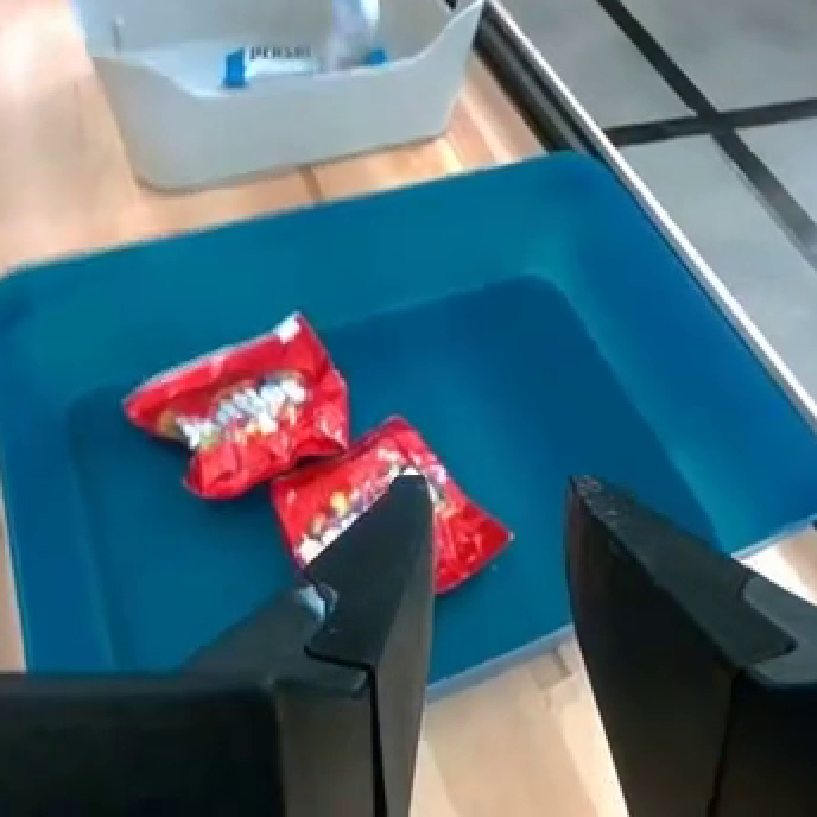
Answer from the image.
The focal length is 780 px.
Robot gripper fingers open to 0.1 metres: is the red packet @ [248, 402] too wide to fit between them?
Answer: no
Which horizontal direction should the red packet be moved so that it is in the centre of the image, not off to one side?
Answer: right
